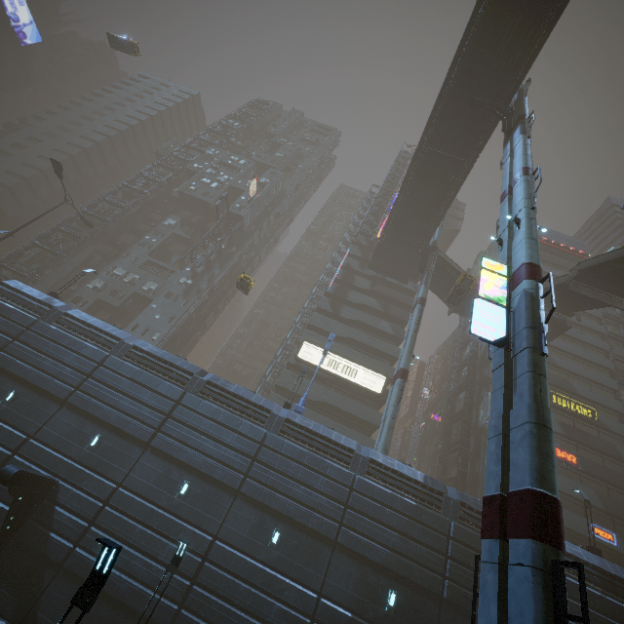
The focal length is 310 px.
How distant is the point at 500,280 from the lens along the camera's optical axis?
13.1m

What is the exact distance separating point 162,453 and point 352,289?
106 ft

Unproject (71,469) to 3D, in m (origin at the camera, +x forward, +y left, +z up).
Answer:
(17.08, 13.16, -8.62)

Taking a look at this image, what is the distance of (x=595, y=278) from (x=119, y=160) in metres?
82.1

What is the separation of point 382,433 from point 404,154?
214ft

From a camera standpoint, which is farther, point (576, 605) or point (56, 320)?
point (56, 320)

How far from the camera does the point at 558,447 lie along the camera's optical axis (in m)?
32.2

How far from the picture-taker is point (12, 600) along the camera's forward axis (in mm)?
14086

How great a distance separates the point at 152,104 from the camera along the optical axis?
2813 inches

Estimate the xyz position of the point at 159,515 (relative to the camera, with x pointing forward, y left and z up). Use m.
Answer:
(16.47, 8.05, -10.73)

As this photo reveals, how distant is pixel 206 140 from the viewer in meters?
61.1

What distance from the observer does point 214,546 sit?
16047 mm

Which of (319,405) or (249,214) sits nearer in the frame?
(319,405)

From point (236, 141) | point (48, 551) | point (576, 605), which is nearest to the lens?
point (48, 551)

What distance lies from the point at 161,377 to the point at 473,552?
21.8 meters

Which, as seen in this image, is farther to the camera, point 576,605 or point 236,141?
point 236,141

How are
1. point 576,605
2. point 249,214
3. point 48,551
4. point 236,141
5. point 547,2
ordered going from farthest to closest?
point 236,141, point 249,214, point 547,2, point 576,605, point 48,551

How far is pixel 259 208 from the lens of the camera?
175ft

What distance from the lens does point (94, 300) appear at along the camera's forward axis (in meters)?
39.6

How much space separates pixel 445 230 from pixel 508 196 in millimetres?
47520

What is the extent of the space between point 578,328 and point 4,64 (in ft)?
389

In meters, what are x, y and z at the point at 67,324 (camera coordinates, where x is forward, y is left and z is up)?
(22.48, 17.60, -0.88)

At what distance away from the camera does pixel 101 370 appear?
67.1ft
